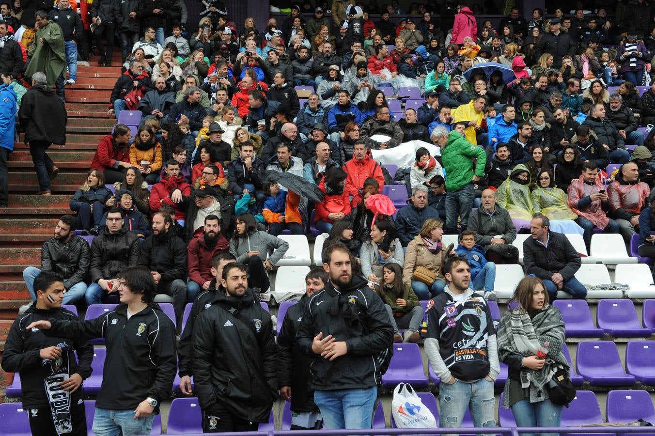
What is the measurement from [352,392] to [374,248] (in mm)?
6150

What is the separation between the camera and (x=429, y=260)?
1568 cm

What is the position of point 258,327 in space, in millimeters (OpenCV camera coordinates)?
(-473, 758, 10047)

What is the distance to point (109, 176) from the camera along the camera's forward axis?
1977cm

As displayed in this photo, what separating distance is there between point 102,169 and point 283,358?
400 inches

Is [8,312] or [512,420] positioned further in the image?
[8,312]

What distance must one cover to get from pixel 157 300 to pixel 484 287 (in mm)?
3522

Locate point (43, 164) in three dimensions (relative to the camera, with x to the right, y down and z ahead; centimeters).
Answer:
(-390, -74, 2002)

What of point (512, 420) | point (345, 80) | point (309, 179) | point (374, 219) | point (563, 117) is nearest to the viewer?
point (512, 420)

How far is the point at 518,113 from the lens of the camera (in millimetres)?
24219

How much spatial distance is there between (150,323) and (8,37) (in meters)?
16.9

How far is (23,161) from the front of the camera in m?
21.7

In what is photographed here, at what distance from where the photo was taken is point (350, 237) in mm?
15391

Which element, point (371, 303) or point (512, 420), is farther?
point (512, 420)

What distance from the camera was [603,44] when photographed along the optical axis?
3406cm

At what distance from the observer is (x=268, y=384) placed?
9.98 m

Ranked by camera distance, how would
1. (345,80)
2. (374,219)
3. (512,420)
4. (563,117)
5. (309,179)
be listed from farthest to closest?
(345,80), (563,117), (309,179), (374,219), (512,420)

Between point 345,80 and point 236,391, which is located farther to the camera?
point 345,80

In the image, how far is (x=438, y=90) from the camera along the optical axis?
25.6 meters

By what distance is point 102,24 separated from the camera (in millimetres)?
29156

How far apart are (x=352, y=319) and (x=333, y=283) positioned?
1.14 ft

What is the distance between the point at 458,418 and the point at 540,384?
635 millimetres

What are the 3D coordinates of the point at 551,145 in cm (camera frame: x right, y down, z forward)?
(346, -113, 2248)
